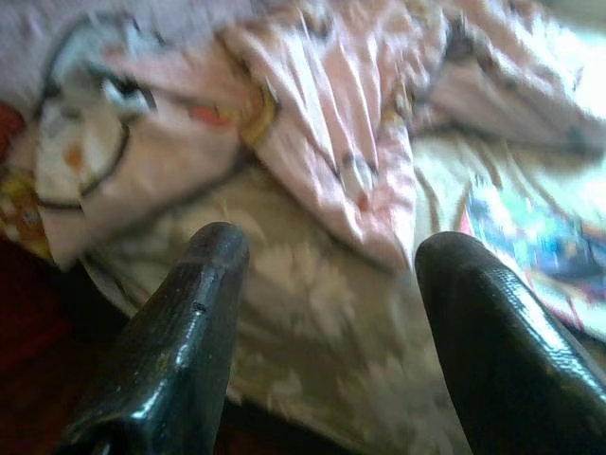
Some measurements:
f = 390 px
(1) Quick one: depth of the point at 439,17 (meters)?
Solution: 0.516 meters
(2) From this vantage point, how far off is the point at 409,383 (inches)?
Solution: 12.9 inches
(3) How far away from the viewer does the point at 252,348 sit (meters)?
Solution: 0.438 meters
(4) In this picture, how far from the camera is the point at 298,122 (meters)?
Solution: 0.350 meters
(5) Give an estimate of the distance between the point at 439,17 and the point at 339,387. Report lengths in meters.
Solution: 0.492 meters
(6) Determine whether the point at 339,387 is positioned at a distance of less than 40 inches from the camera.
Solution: yep
